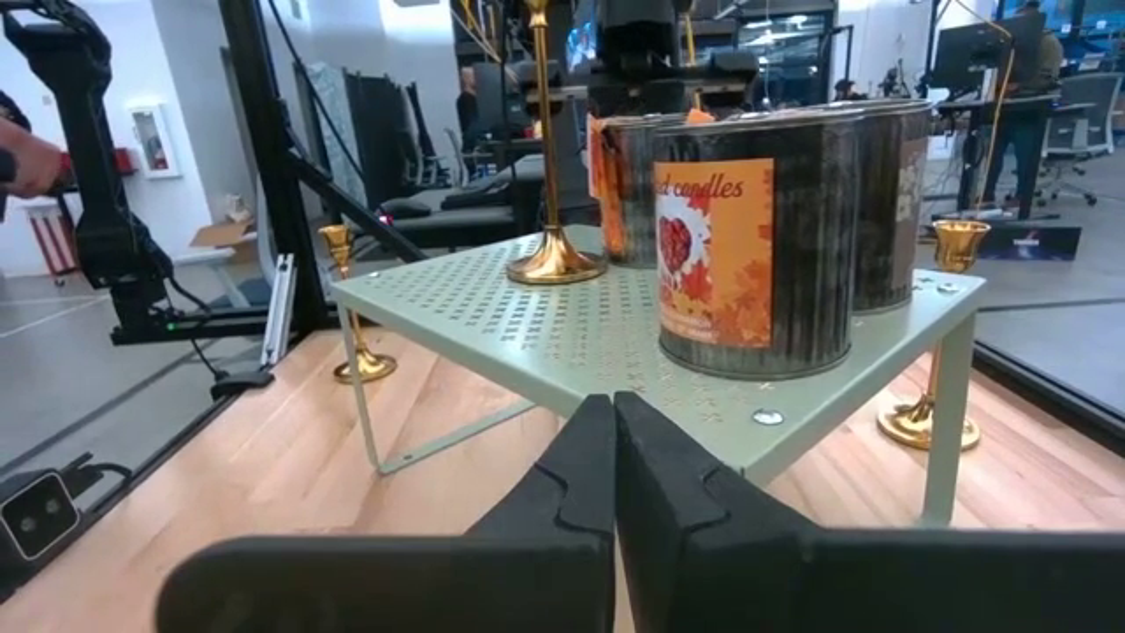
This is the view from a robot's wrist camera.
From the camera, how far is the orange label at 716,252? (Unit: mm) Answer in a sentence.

Relative to the camera, the orange label at 716,252 sits at a depth of 197 mm.

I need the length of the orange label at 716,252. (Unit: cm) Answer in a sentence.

The true length of the orange label at 716,252, not its pixel size, is 6.4 cm.

